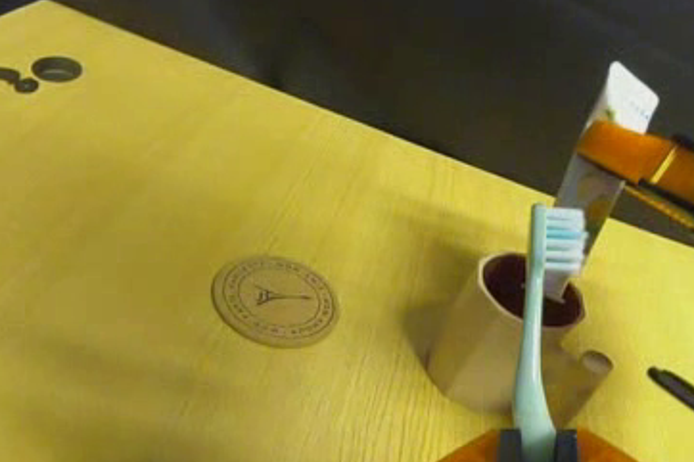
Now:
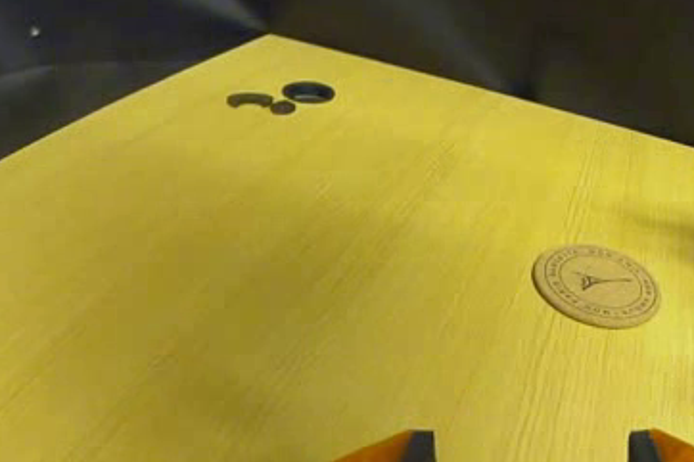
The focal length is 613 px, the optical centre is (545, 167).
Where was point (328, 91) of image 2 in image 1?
[76, 68]
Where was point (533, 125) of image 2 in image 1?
[267, 119]
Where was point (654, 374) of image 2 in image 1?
[311, 395]
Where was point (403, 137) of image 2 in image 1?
[131, 126]
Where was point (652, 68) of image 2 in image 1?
[389, 71]
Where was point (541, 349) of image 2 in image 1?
[203, 363]
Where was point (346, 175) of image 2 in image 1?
[65, 167]
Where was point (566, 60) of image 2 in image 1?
[307, 55]
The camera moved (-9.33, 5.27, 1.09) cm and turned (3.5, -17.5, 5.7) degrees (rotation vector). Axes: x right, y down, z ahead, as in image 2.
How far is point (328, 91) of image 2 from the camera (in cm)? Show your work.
Match in image 1: (76, 68)
Lens distortion: too large to triangulate
Depth by eye ≈ 62.1 cm
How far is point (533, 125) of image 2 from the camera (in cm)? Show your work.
Match in image 1: (267, 119)
Lens distortion: too large to triangulate
Depth by eye ≈ 66.7 cm
